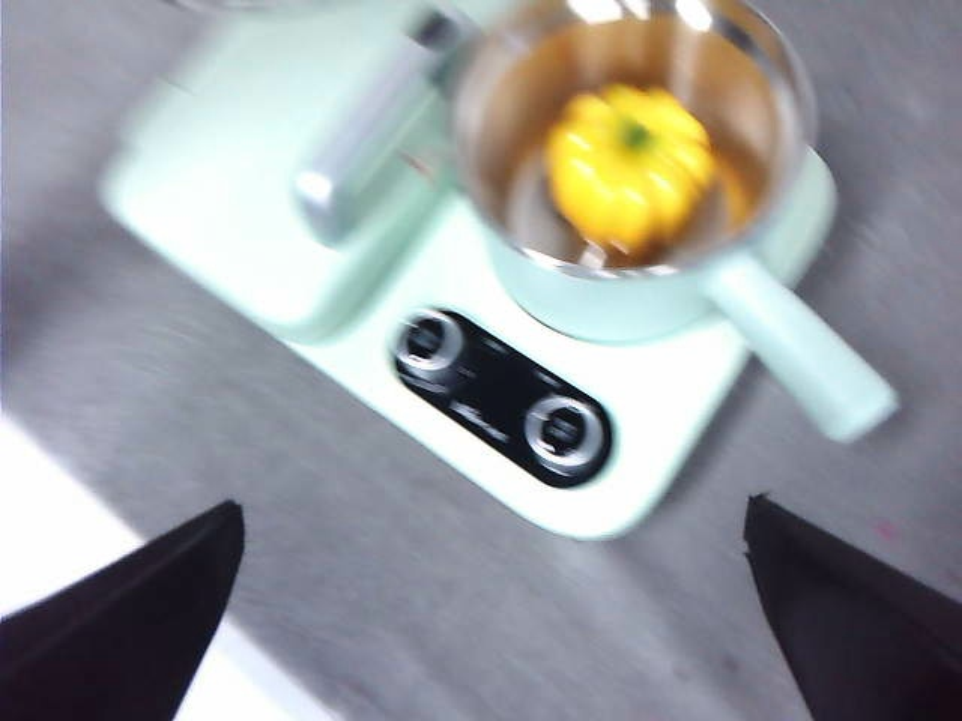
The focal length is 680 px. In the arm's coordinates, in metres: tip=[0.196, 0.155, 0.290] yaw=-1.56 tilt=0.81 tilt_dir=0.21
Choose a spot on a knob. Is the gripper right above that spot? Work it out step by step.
Knob: at (562, 427)
Going straight down, the gripper lands at: (587, 616)
Error right in the picture ≈ -0.003 m
Error up in the picture ≈ 0.081 m
Picture right, in the arm's axes = (cos(yaw), sin(yaw)) = (cos(-1.56), sin(-1.56)) = (0.011, -1.000)
Picture up, in the arm's axes = (-sin(yaw), cos(yaw)) = (1.000, 0.011)
Move = error right · picture right + error up · picture up = -0.003 · (0.011, -1.000) + 0.081 · (1.000, 0.011) = (0.081, 0.004) m
New position = tip + move = (0.196, 0.155) + (0.081, 0.004) = (0.277, 0.159) m
Distance to move = √(0.081² + 0.004²) = 0.081 m
Lined up (within 0.02 m)? 0.081 ≥ 0.02, so no
